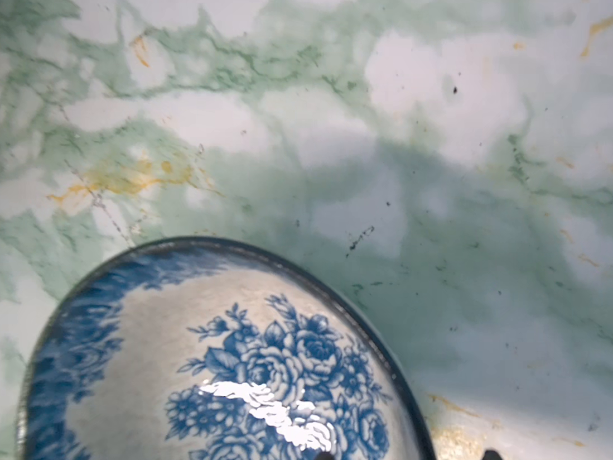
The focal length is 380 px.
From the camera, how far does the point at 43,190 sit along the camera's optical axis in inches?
8.04

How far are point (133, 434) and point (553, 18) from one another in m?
0.190

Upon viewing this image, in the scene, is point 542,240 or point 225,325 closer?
point 542,240

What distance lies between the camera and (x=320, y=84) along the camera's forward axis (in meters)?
0.149

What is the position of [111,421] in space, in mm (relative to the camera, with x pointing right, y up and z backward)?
(-59, -57, -132)

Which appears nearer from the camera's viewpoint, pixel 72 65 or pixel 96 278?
pixel 96 278

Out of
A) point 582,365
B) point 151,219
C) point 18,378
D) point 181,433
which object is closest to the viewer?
point 582,365

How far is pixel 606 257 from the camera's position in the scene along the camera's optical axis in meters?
0.105

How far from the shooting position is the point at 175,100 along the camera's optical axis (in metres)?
0.176

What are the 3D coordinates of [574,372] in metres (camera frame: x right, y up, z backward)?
(0.091, -0.045, -0.108)

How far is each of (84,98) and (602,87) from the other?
209mm

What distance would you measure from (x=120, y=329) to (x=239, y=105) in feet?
0.288

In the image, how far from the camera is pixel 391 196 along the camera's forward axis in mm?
136

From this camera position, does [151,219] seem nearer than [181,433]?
No

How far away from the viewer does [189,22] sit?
173mm

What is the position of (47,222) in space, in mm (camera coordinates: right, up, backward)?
(-113, 2, -204)

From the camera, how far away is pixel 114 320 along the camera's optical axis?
4.87 inches

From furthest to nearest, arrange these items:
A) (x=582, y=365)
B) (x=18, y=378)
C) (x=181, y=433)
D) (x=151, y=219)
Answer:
(x=18, y=378) > (x=151, y=219) > (x=181, y=433) > (x=582, y=365)

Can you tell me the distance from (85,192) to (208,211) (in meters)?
0.062

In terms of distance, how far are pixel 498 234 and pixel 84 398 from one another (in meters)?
0.139

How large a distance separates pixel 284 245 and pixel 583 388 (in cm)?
12.0

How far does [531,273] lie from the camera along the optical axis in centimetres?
11.5

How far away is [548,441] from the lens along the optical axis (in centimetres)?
11.1
